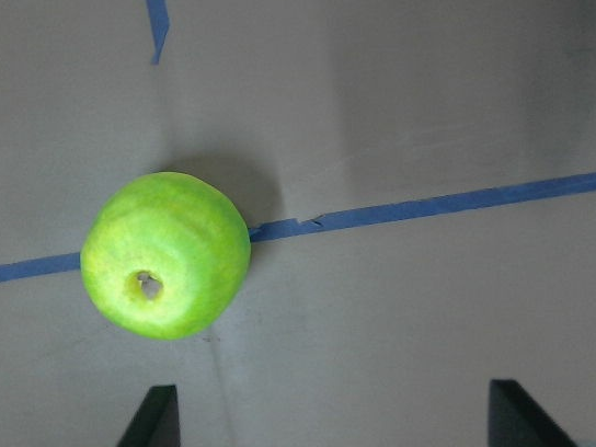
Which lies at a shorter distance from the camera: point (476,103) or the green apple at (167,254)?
the green apple at (167,254)
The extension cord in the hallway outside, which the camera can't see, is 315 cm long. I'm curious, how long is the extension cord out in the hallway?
The extension cord in the hallway is 315 cm long.
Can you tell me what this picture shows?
A shiny green apple sits on a grey surface with blue tape running across it, and dark gripper tips show at the bottom edge.
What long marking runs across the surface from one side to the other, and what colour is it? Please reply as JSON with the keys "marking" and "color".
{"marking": "strip of tape", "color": "blue"}
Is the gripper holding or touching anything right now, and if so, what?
Nothing, it's empty
